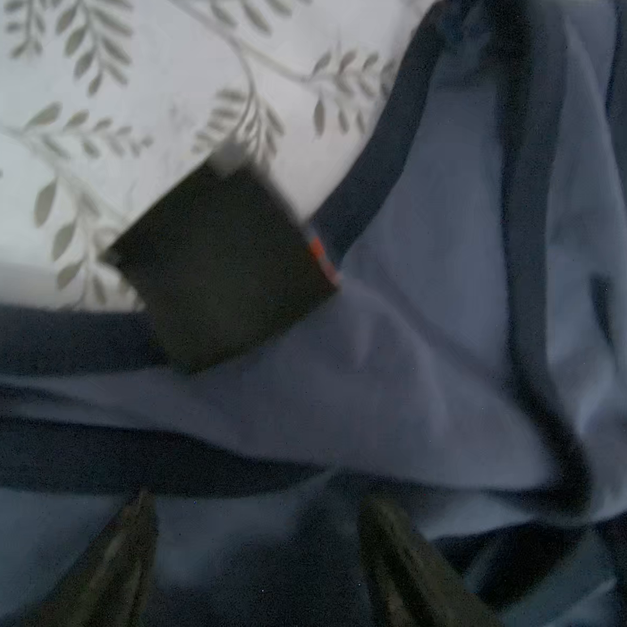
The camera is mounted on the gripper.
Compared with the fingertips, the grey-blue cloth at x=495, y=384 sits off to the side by 0.071m right.
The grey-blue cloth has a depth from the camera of 0.113m.
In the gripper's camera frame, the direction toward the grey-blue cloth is up.
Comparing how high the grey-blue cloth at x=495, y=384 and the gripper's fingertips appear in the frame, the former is higher.
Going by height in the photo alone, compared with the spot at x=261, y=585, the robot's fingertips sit higher.
